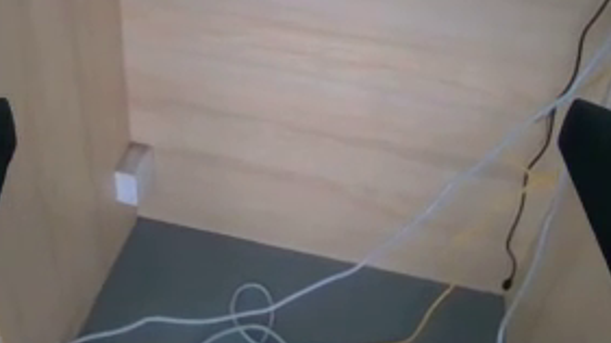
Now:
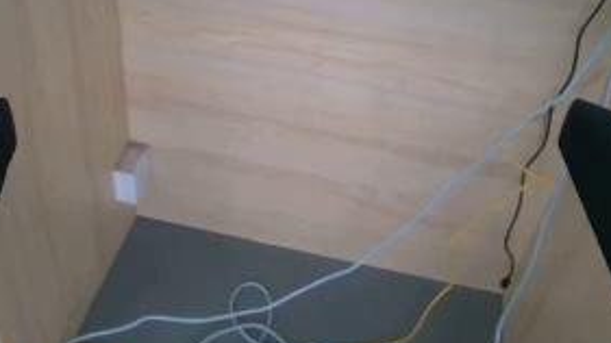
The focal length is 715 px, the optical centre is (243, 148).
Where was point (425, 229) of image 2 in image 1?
[426, 230]
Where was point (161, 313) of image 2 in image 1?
[163, 315]
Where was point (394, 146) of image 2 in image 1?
[396, 148]
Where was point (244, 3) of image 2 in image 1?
[246, 4]
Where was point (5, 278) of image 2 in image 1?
[6, 280]
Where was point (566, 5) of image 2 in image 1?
[568, 7]
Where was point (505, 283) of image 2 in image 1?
[507, 285]
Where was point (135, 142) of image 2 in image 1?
[137, 143]
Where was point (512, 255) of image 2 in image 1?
[513, 256]
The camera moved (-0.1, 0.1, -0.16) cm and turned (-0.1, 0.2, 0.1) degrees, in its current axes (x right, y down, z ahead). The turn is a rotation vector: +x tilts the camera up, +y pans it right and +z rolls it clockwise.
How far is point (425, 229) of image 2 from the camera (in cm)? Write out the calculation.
Match in image 1: (426, 230)
Lens distortion: small
With the camera's turn undone = (426, 230) rotated by (0.1, -0.2, -0.1) degrees = (423, 228)
Disparity in x = 423 - 425 = -2 px, too small to triangulate
Depth by eye ~ 123.7 cm
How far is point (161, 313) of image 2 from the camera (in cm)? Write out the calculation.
Match in image 1: (163, 315)
Lens distortion: small
With the camera's turn undone = (163, 315) rotated by (0.1, -0.2, -0.1) degrees = (161, 314)
Disparity in y = 314 - 313 = 1 px, too small to triangulate
Depth by eye ~ 124.6 cm
